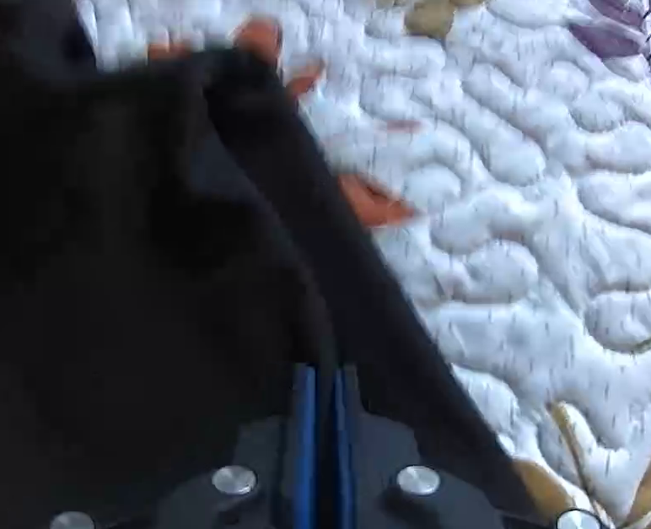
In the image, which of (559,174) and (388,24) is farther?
(388,24)

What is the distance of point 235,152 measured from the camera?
0.164m

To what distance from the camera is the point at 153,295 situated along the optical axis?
0.155m

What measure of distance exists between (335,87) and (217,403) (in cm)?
11.8

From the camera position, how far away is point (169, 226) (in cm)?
15.8

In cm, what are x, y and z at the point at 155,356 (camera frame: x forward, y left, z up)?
(15.0, 5.1, -2.8)

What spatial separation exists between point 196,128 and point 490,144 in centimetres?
9.7

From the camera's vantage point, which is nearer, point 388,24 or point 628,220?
point 628,220

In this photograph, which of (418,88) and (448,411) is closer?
(448,411)

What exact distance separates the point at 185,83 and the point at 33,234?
8.0 cm

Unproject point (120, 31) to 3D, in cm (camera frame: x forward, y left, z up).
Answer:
(23.0, 10.4, 11.8)

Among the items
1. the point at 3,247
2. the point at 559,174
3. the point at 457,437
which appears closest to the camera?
the point at 457,437

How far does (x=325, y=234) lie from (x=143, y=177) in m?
0.063

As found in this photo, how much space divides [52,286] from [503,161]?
6.30 inches

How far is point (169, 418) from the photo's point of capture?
0.468 feet

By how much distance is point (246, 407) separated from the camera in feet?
0.458

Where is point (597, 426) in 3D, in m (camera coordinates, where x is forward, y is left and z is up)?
(0.127, -0.077, -0.046)

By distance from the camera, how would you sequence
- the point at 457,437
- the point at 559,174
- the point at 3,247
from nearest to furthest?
the point at 457,437 → the point at 559,174 → the point at 3,247

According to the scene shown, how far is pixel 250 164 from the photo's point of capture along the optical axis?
162mm

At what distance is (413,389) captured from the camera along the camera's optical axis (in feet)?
0.439

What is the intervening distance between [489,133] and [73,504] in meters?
0.182

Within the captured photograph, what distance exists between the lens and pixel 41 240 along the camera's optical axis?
6.68 inches

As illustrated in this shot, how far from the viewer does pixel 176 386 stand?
0.146 metres
